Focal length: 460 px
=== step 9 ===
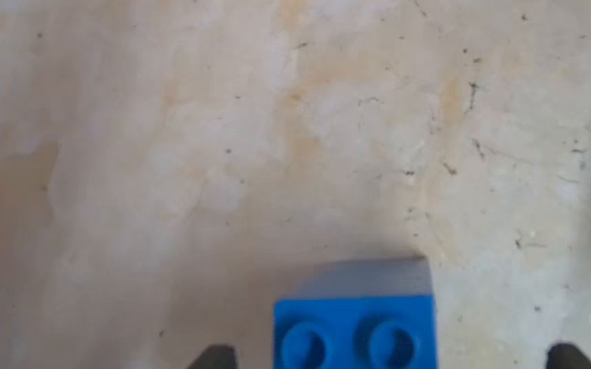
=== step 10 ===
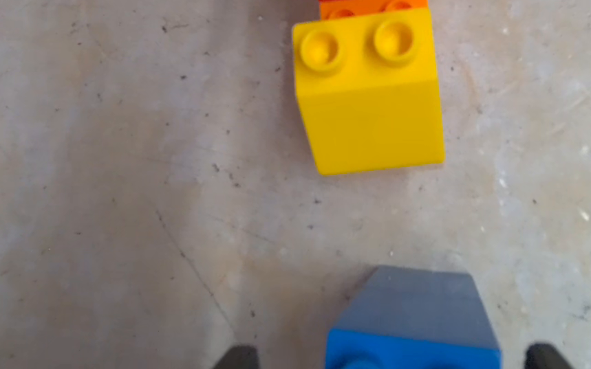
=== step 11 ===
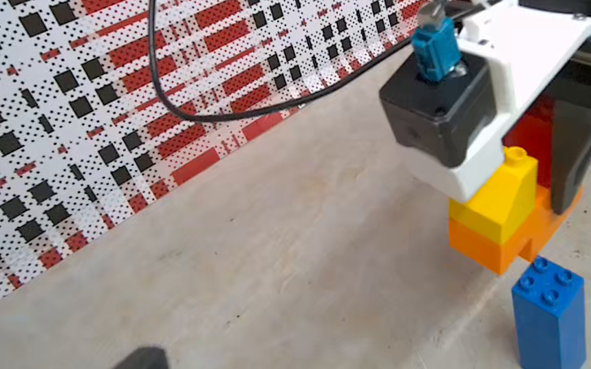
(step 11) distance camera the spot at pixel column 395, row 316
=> 15.4 inches
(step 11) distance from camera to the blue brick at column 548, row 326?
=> 10.4 inches
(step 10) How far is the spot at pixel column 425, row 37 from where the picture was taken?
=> 3.6 inches
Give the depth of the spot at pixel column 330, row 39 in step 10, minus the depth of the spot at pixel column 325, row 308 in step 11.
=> -13.0 inches
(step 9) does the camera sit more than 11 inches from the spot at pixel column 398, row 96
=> no
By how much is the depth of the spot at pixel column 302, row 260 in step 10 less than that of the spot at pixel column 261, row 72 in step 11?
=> 22.2 inches
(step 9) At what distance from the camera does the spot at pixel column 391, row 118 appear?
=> 6.6 inches
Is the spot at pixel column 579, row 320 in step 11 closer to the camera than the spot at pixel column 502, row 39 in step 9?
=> no
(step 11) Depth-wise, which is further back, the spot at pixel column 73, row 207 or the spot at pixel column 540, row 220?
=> the spot at pixel column 73, row 207
